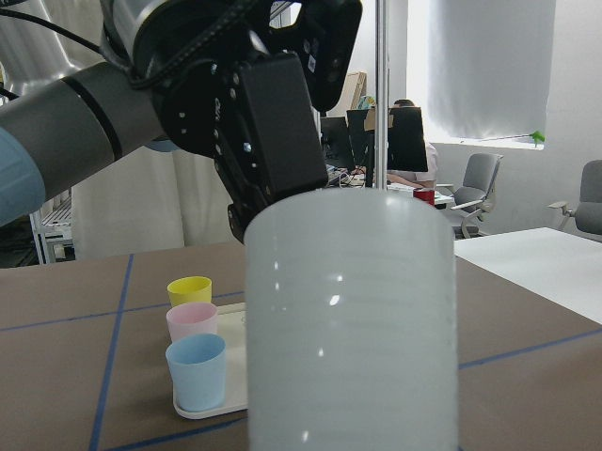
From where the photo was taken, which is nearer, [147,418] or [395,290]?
[395,290]

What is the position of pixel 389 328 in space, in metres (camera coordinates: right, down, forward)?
(0.025, 0.030, 0.125)

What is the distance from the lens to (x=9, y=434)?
542mm

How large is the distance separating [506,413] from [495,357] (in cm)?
13.2

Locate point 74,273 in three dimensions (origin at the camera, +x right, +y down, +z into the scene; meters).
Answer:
(-0.574, 0.126, 1.097)

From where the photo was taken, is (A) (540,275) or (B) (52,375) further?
(A) (540,275)

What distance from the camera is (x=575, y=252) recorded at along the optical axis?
4.525 feet

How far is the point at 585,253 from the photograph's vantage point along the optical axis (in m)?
1.366

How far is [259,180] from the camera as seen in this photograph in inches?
8.36

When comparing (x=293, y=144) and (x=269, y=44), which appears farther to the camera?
(x=269, y=44)

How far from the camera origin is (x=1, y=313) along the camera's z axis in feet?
2.914

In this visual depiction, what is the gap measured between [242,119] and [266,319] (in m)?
0.110

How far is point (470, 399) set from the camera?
0.568 metres

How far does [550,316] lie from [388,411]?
788 mm

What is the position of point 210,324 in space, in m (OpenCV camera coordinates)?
(-0.136, 0.149, 0.645)

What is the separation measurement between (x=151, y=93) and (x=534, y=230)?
1677mm

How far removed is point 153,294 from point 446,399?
904 mm

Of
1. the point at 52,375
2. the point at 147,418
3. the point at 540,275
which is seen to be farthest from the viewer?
the point at 540,275

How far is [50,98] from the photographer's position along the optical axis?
1.039 feet

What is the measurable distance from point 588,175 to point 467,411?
253.7 centimetres

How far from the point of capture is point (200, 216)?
1864mm

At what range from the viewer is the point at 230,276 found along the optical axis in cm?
103.6

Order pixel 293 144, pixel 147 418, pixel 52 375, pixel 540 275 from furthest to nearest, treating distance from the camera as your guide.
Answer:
pixel 540 275 → pixel 52 375 → pixel 147 418 → pixel 293 144
